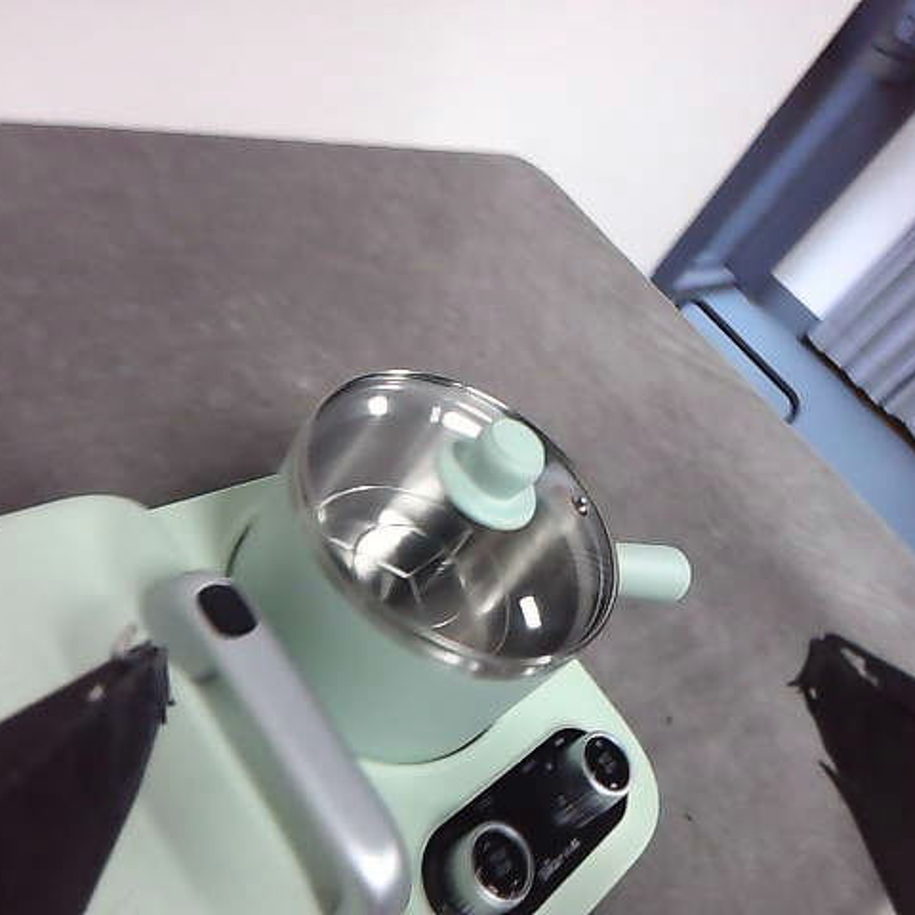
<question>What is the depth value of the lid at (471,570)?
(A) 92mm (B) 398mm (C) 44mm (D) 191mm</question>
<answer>(B)</answer>
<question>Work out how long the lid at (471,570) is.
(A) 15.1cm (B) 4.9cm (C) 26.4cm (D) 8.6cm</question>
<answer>(A)</answer>
